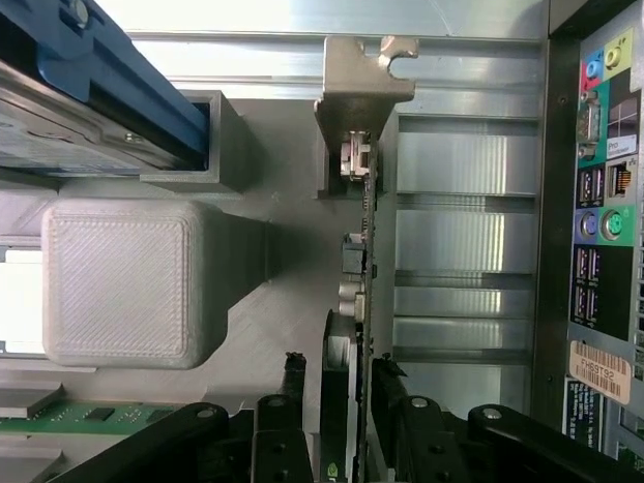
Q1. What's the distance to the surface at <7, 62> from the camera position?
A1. 7.0 cm.

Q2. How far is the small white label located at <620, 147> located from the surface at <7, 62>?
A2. 19.8 cm.

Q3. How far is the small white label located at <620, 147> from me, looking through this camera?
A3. 16.3 cm.

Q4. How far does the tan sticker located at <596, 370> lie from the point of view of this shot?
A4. 17.3 cm.

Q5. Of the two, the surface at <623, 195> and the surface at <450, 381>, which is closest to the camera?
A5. The surface at <623, 195>.

